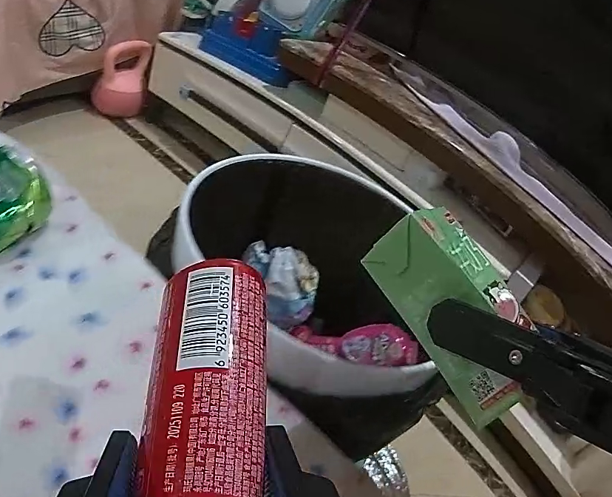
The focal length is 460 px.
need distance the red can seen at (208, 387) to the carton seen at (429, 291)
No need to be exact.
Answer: 10cm
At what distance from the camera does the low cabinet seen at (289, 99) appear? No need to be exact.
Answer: 108cm
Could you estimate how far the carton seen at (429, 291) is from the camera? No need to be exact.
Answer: 17cm
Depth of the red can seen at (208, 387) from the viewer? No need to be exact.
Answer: 10cm
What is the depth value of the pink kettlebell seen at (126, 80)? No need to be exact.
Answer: 132cm
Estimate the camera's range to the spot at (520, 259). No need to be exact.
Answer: 90cm
